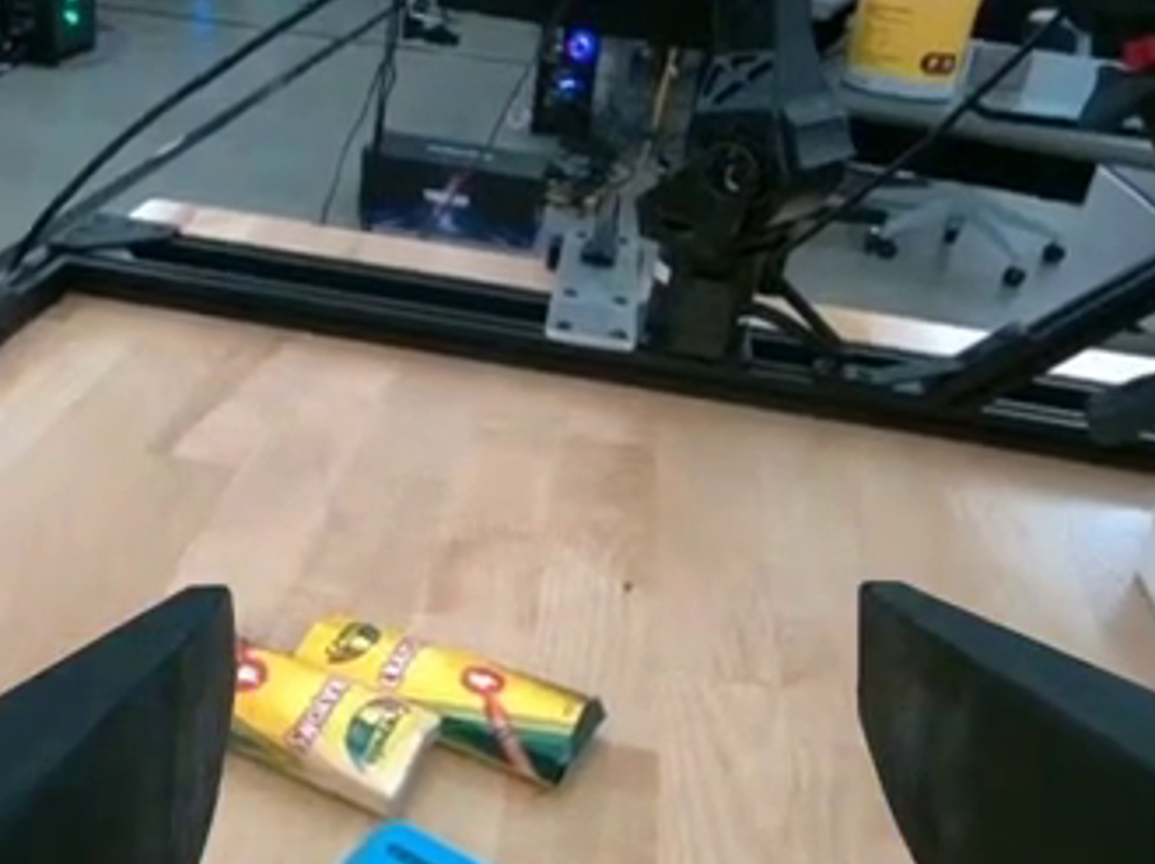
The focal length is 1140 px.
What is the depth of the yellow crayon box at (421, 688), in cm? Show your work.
True size: about 10.0 cm
Edge pixels: (303, 647), (587, 747)
Apparent size = sqrt((587 - 303)^2 + (747 - 647)^2) = 301 px
Distance = focal length * true size / apparent size = 1140 * 10.0 / 301 = 37.9 cm
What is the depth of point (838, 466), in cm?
57.0
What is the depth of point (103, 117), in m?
4.100
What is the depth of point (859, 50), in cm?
111.8
